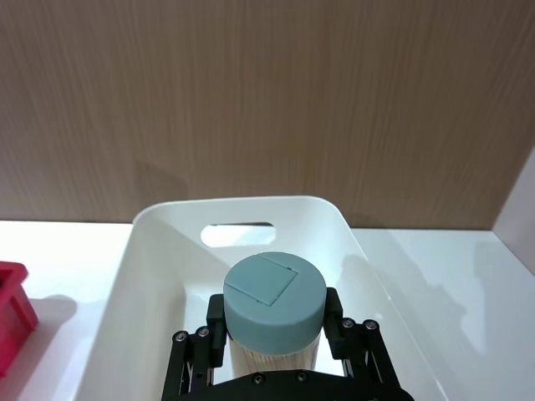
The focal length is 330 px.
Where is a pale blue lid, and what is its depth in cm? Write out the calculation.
Location: (273, 290)
Edges: (274, 252), (274, 354)
Size in pixels = 354 - 252 = 102 px
Physical size ≈ 4.4 cm
Distance from the camera = focal length × physical size / size in pixels = 330 × 4.4 / 102 = 14.2 cm
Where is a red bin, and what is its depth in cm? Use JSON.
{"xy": [17, 315], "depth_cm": 31.1}
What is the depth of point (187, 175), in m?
0.445
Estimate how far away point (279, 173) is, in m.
0.440
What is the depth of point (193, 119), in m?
0.400
